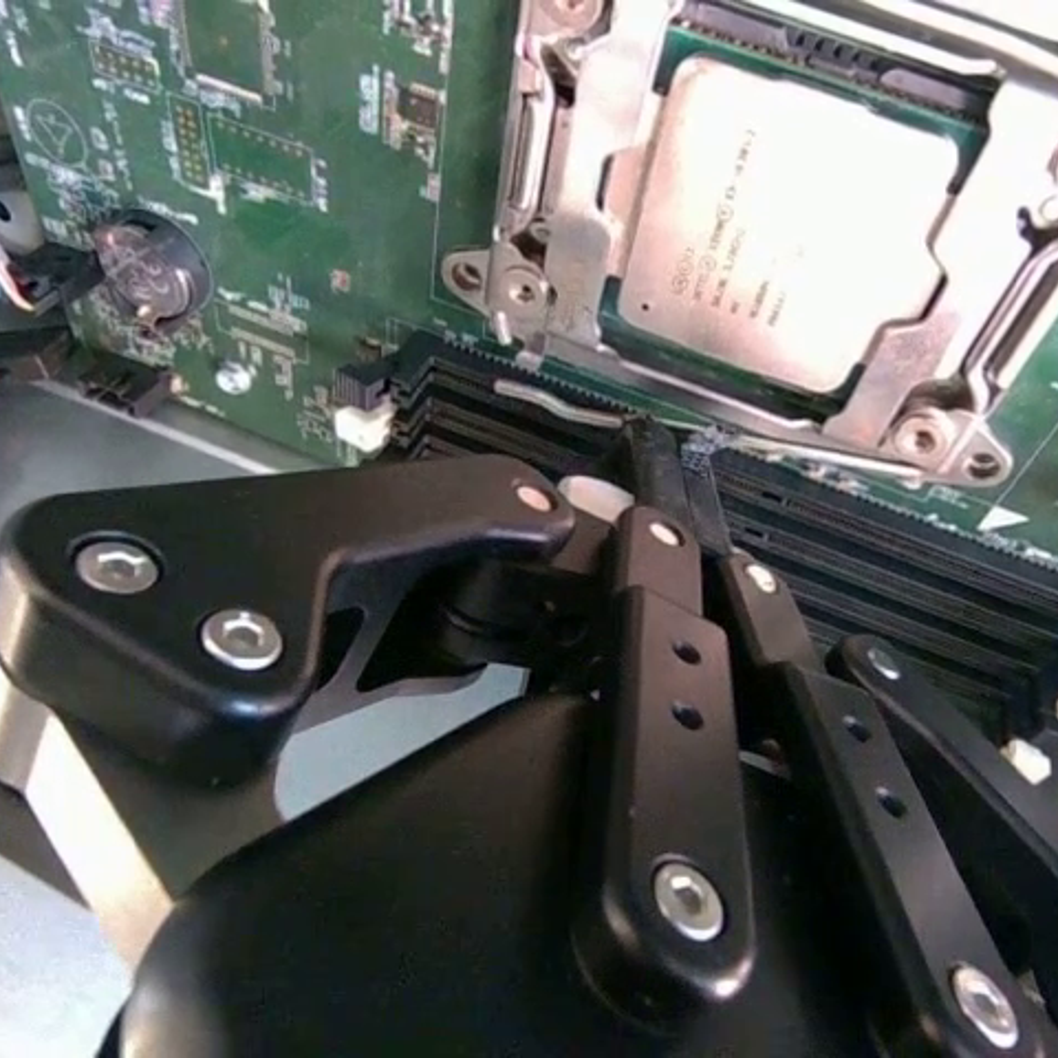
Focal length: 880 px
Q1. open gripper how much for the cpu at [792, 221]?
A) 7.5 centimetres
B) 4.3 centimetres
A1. B

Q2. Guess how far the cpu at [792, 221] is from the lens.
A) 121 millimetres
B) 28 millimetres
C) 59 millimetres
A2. A

